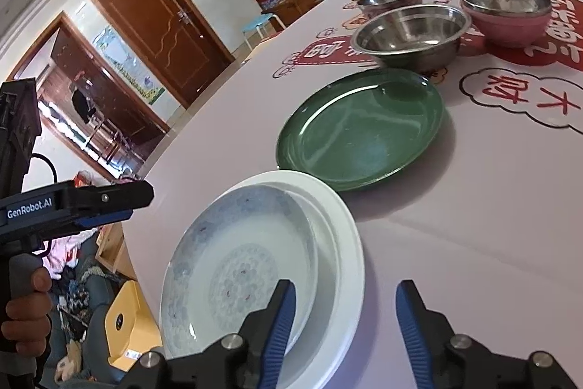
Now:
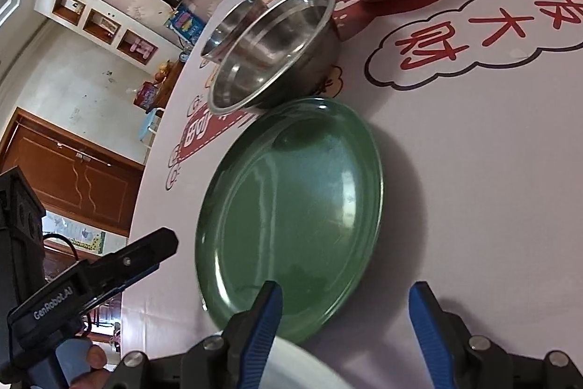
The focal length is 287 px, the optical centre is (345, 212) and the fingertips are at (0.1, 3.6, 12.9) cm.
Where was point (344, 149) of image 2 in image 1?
[423, 113]
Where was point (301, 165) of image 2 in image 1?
[388, 108]
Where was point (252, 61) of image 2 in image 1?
[393, 30]
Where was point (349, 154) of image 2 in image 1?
[424, 116]
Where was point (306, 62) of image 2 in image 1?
[429, 54]
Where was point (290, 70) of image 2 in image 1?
[416, 53]
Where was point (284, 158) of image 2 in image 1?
[380, 99]
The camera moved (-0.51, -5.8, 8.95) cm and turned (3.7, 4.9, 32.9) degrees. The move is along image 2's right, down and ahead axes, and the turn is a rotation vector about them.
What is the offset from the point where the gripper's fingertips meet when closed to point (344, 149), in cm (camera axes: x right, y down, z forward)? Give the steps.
In image 1: (423, 113)
Lens distortion: too large to triangulate
Depth by eye ~ 17.3 cm
Right of the camera = (x - centre x) * depth / focal length = (344 - 345) * 17.3 / 287 = -0.1 cm
Down from the camera = (y - centre y) * depth / focal length = (149 - 212) * 17.3 / 287 = -3.8 cm
Offset = (right, down, depth) - fingertips = (-0.1, -3.8, 17.3) - (0.1, 3.6, 12.9) = (-0.2, -7.4, 4.4) cm
Between the fingers? no
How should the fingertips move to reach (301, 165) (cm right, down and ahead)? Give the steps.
In image 1: (388, 108)
Lens distortion: too large to triangulate
Depth by eye ~ 19.4 cm
Right of the camera = (x - centre x) * depth / focal length = (301 - 345) * 19.4 / 287 = -3.0 cm
Down from the camera = (y - centre y) * depth / focal length = (165 - 212) * 19.4 / 287 = -3.2 cm
Offset = (right, down, depth) - fingertips = (-3.0, -3.2, 19.4) - (0.1, 3.6, 12.9) = (-3.1, -6.8, 6.5) cm
Between the fingers? no
